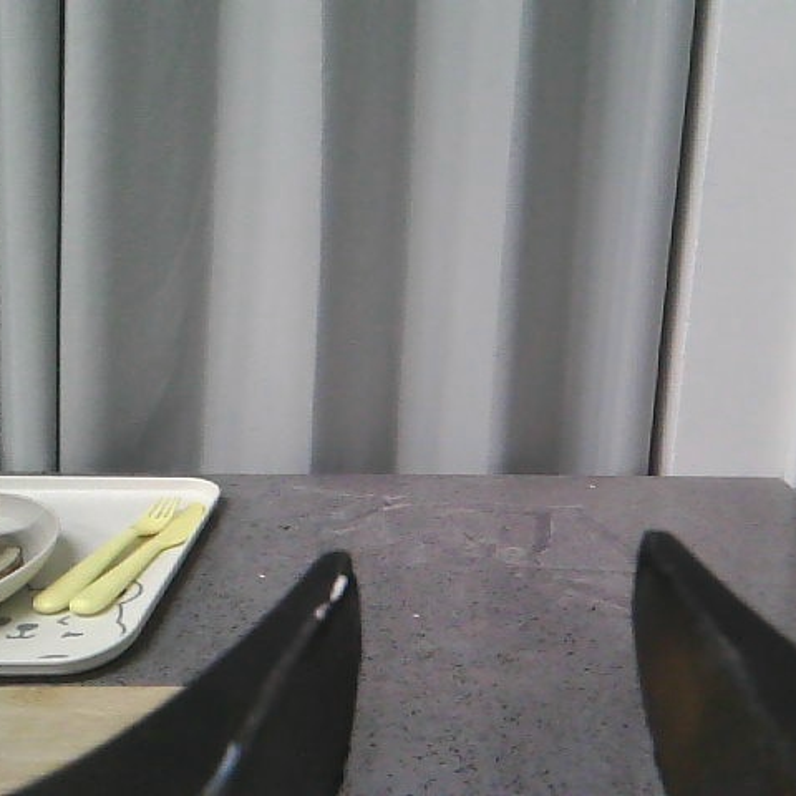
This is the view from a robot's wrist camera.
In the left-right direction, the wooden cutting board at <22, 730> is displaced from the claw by 21.9 centimetres left.
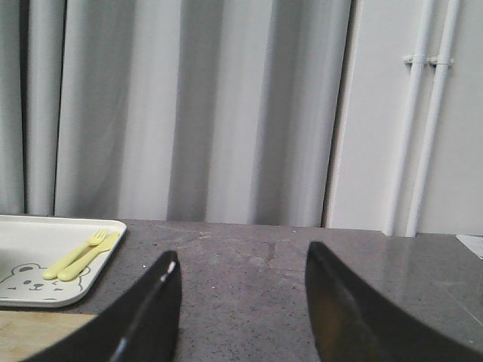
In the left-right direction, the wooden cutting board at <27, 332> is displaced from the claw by 22.1 centimetres left.
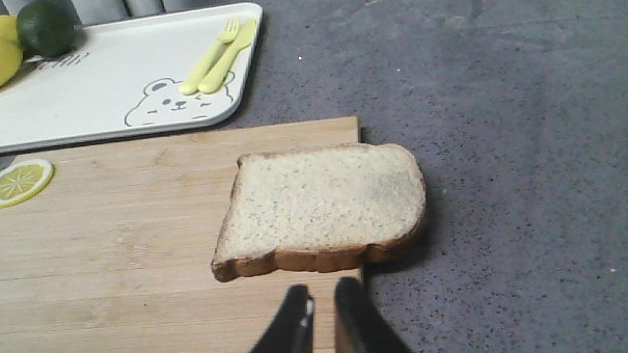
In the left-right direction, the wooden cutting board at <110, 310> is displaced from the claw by 13.8 centimetres left.
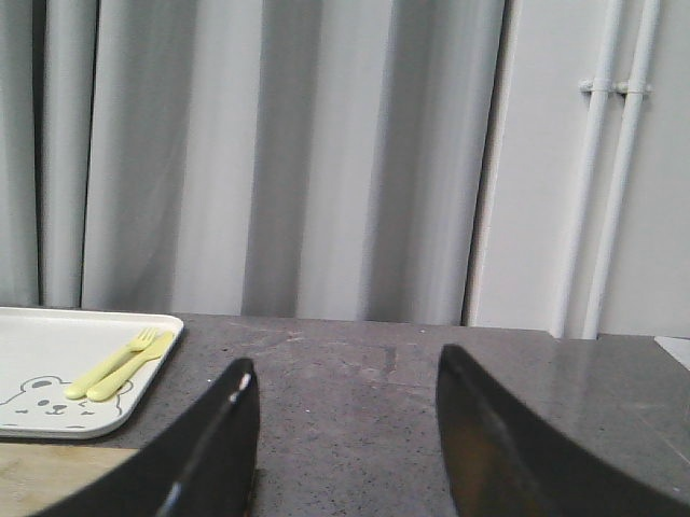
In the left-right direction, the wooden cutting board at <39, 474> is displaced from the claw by 22.1 centimetres left.
